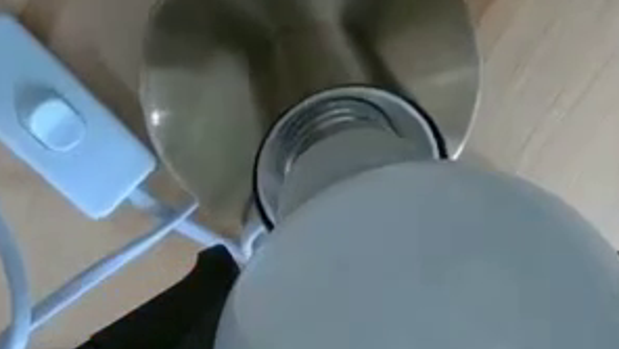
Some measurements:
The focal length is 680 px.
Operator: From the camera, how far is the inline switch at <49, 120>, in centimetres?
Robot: 18.6 cm
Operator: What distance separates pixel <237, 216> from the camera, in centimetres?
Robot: 21.2 cm
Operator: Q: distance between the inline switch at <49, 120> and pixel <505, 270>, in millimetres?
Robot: 148 mm
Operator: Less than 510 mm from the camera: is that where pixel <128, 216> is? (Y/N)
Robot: Y
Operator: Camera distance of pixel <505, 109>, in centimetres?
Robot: 22.1 cm
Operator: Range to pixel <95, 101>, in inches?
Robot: 7.6 in
